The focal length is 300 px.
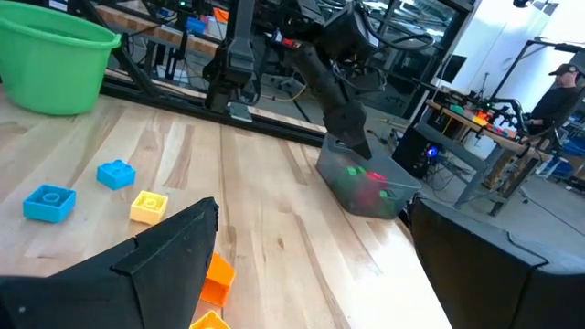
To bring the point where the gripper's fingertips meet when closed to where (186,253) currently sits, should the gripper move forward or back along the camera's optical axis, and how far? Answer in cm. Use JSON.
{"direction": "back", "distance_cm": 2.9}

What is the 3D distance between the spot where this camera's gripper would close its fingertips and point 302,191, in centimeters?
43.6

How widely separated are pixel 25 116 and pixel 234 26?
1.273 feet

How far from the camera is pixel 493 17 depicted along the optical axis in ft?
15.461

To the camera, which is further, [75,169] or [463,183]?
[463,183]

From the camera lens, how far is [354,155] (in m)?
0.700

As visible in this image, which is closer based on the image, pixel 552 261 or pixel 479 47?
pixel 552 261

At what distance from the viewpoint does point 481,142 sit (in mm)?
3375

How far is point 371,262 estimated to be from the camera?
43.1 cm

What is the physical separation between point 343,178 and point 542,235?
3.920 meters

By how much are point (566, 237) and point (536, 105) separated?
1.650 meters

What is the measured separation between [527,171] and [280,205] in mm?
3750

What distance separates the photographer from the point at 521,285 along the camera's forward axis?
0.061 metres

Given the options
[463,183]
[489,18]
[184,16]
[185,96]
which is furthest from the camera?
[489,18]

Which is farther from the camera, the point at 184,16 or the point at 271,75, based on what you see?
the point at 271,75

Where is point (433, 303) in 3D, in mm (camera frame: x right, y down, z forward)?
(194, 192, 399)

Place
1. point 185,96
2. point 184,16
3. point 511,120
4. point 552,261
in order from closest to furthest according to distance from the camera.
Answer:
point 552,261
point 185,96
point 184,16
point 511,120

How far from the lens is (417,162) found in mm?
3514

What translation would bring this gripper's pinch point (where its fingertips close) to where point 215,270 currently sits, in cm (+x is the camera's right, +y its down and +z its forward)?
(-8.3, 8.5, 17.5)

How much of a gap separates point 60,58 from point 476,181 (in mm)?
3550

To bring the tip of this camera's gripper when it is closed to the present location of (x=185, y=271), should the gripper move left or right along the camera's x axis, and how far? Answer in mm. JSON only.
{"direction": "left", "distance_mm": 39}

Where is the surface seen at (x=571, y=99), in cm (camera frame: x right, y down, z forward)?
(278.5, -61.9, 291.4)

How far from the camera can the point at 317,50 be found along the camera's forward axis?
467 mm

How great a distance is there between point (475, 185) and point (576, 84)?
4.435 feet

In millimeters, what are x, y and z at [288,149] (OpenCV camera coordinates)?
(-5, -29, 690)

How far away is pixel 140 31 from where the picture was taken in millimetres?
1466

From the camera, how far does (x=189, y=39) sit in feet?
4.965
